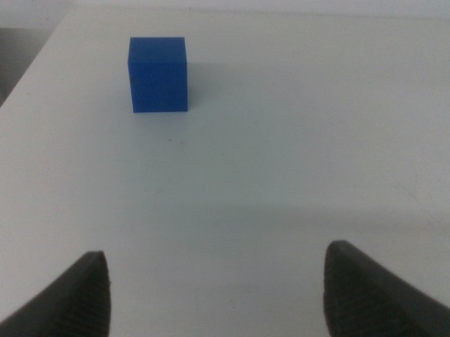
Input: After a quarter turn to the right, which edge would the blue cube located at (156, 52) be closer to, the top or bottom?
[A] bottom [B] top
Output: B
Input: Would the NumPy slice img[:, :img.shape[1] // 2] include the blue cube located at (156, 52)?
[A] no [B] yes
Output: B
